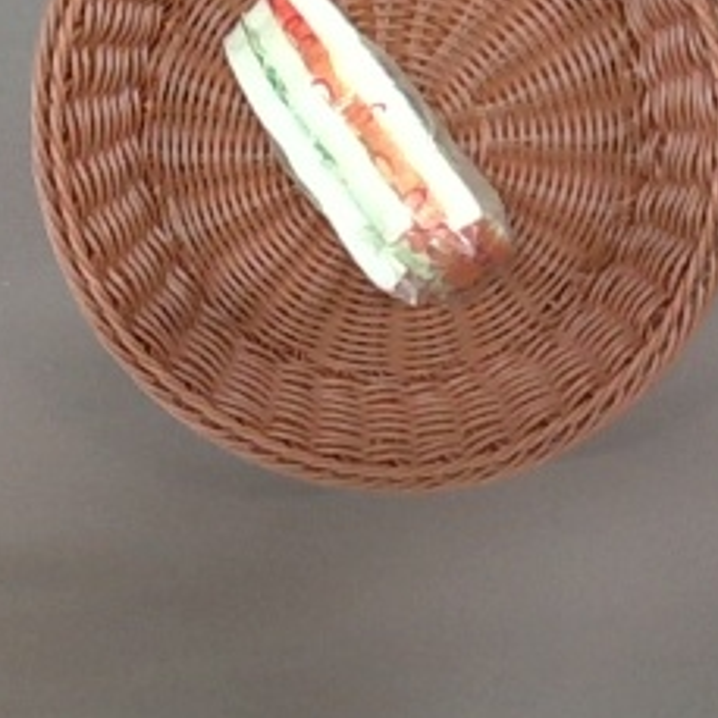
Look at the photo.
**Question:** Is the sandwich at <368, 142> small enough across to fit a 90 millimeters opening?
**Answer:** Yes

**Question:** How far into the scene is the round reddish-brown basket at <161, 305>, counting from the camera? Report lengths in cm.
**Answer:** From where the picture was taken, the round reddish-brown basket at <161, 305> is about 54.0 centimeters away.

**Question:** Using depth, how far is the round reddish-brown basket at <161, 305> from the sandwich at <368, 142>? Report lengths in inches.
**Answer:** distance from the round reddish-brown basket at <161, 305> to the sandwich at <368, 142> is roughly 5.5 inches

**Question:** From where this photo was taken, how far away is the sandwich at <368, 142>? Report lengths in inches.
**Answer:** The sandwich at <368, 142> appears at a camera distance of 17.7 inches.

